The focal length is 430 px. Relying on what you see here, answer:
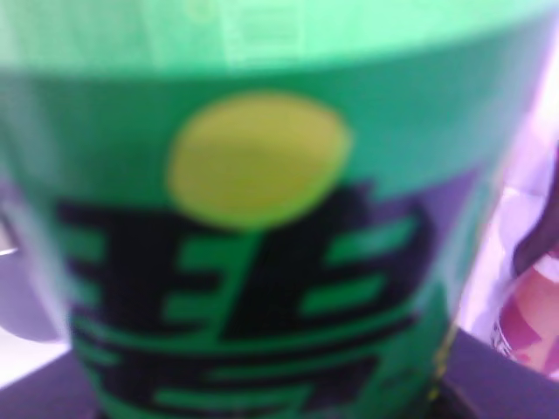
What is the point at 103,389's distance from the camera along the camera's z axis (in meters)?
0.06

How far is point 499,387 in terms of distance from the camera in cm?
6.1

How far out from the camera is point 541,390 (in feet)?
0.20

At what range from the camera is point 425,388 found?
0.06 metres

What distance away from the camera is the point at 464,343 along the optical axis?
0.07 metres

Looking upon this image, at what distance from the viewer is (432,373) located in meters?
0.06

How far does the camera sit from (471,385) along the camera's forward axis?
0.06 metres
